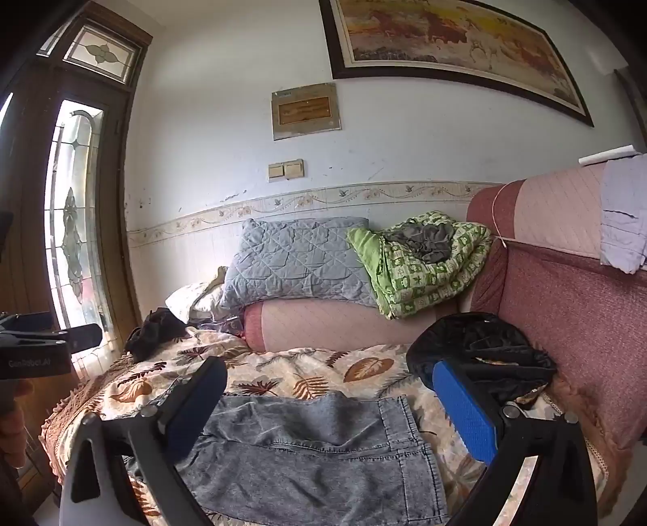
(1) Estimate the distance between the camera and the spot at (218, 433). Tell me briefly.
Solution: About 41.8 cm from the camera.
(2) If I'm looking through this camera, how far away is the spot at (511, 382)? Tell me briefly.
Solution: The camera is 41.5 cm from the spot at (511, 382).
(3) Depth estimate for the spot at (181, 365), please. Tell me briefly.
Solution: About 72.8 cm.
(4) How far is the spot at (293, 191) from me, looking through this camera? Tell me briefly.
Solution: Somewhere near 107.6 cm.
(5) Compute the depth of the spot at (232, 466) in camera coordinates. Tell me briefly.
Solution: Depth: 33.5 cm.
(6) So which is further, the spot at (277, 425) or the spot at (428, 164)? Tell me briefly.
Solution: The spot at (428, 164) is further away.
